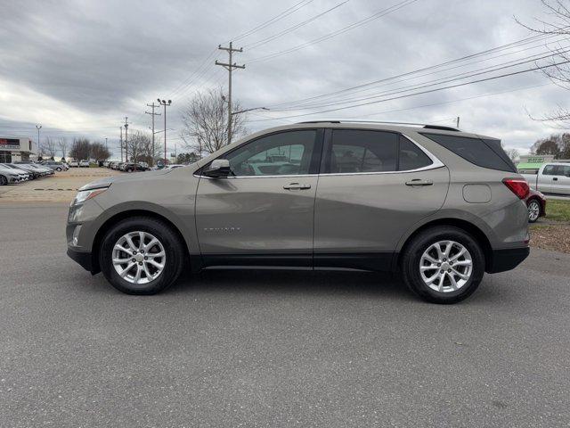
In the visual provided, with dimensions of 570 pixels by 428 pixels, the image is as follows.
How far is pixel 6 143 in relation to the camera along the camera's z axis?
75.2 meters

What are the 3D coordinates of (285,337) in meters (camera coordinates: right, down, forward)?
(0.00, 1.02, 3.59)

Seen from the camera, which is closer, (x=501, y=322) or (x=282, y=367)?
(x=282, y=367)

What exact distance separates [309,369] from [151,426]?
1.13 meters

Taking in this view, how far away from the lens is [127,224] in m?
4.43

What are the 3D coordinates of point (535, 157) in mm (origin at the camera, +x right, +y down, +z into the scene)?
(32421, -7313, 56344)

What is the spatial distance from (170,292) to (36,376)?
1.84 metres

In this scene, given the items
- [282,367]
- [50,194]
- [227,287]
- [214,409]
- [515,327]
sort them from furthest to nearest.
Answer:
[50,194] → [227,287] → [515,327] → [282,367] → [214,409]

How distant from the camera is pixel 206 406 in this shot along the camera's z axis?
8.50 feet

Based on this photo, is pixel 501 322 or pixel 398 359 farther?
pixel 501 322

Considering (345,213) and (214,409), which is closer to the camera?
(214,409)

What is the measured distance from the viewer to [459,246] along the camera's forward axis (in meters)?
4.42

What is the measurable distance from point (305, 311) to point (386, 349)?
97 centimetres

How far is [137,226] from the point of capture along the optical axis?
4434mm

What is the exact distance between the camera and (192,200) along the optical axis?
4414mm

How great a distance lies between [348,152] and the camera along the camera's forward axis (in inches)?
178

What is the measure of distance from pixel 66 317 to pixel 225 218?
170cm

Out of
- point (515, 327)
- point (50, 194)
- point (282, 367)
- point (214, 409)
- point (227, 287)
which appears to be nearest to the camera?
point (214, 409)

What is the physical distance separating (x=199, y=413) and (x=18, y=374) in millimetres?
1321

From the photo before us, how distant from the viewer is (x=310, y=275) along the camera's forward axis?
5.51 metres

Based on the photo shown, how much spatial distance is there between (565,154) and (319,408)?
9151 centimetres

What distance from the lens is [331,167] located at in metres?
4.47

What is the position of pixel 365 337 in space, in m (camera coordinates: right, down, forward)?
(0.67, 1.03, 3.63)
